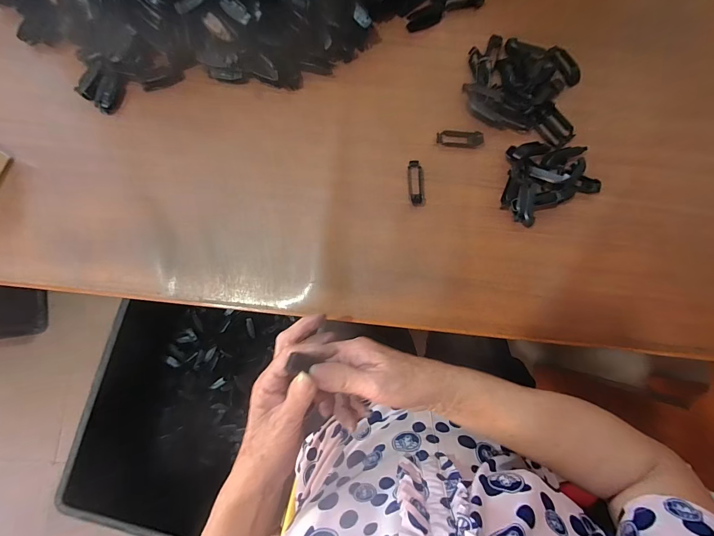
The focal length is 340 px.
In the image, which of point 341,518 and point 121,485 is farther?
point 121,485

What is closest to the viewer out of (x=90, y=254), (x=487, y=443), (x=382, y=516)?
(x=382, y=516)

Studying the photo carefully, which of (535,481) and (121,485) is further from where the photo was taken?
(121,485)

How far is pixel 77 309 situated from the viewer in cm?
104.2

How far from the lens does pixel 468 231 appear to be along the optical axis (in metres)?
0.424

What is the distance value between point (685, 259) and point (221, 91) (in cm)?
62.8

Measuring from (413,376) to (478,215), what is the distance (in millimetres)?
231

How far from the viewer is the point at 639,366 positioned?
960 mm

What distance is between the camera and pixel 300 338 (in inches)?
13.25

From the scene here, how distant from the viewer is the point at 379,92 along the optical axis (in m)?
0.443

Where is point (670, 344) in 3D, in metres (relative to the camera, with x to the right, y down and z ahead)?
(0.381, 0.093, 0.416)

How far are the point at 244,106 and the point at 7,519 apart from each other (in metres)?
1.654

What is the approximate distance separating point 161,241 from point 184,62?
0.224m

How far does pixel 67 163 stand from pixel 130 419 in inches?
31.83

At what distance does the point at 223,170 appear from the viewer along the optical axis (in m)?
0.438

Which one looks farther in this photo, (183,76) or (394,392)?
(183,76)

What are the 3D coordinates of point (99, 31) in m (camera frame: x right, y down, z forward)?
(-0.315, -0.288, 0.418)

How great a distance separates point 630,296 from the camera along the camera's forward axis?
0.427 meters

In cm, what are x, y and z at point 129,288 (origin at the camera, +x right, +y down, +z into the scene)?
(-27.3, 2.5, 41.2)

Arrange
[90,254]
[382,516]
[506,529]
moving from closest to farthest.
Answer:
[506,529] < [382,516] < [90,254]

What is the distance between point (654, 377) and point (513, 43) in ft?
3.316

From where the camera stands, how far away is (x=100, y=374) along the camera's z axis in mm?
694

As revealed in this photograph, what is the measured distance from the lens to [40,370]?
1.063m
